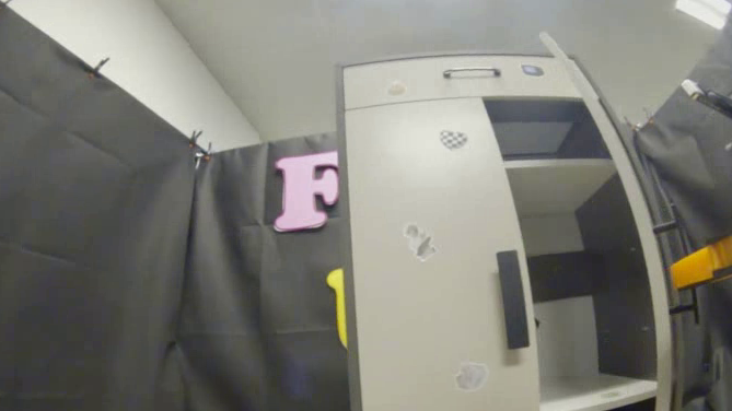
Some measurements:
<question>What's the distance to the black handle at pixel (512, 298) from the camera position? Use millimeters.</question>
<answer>I'd estimate 419 millimeters.</answer>
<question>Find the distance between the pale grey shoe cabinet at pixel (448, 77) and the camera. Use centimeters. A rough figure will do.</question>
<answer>It's about 65 centimeters away.</answer>
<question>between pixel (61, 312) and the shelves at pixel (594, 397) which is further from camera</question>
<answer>Pixel (61, 312) is further.</answer>
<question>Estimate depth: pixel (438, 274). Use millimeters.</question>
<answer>It's about 483 millimeters away.</answer>
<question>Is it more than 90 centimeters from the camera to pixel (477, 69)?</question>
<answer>no</answer>
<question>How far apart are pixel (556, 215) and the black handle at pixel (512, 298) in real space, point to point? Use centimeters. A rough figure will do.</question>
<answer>They're about 47 centimeters apart.</answer>
